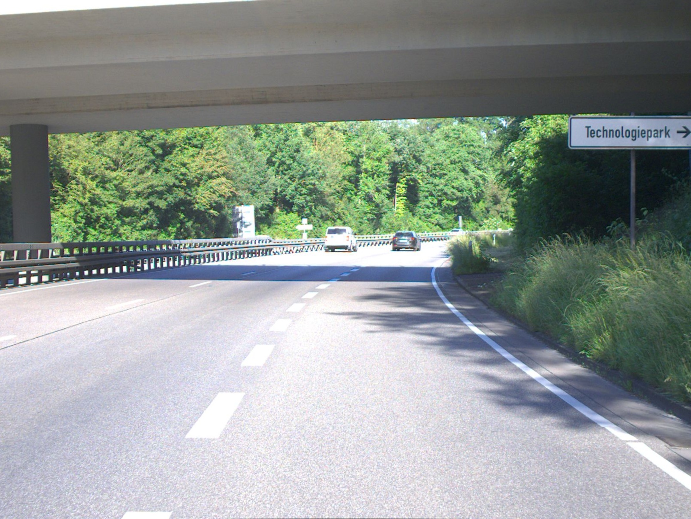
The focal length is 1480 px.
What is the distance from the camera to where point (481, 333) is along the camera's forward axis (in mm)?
22520

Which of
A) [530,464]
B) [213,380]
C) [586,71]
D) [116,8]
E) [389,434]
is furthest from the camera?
[586,71]

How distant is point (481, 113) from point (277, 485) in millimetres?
38399

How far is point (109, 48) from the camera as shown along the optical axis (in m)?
34.4

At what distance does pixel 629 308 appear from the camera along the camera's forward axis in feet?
54.3

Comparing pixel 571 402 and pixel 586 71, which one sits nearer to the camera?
pixel 571 402

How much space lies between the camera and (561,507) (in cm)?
849

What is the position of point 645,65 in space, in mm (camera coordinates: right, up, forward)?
(7300, 4688, 36084)

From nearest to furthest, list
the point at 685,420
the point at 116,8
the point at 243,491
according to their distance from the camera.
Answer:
the point at 243,491
the point at 685,420
the point at 116,8

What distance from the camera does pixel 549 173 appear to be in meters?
55.0

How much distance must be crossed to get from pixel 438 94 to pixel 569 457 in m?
33.1

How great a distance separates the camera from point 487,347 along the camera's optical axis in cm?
1990

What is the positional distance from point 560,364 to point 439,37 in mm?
16836

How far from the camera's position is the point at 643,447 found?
1083 cm

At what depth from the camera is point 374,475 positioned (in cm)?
943

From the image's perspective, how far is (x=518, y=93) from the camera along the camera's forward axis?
140ft

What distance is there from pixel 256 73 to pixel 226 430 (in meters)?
25.5

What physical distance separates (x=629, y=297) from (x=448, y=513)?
29.2ft

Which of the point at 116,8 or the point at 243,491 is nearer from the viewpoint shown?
the point at 243,491

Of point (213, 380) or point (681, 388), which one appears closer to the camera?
point (681, 388)

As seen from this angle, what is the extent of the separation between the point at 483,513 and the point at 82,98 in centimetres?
3794

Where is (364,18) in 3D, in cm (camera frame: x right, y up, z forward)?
(42, 535, 3309)

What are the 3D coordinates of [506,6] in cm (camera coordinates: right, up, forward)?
(350, 547, 3226)
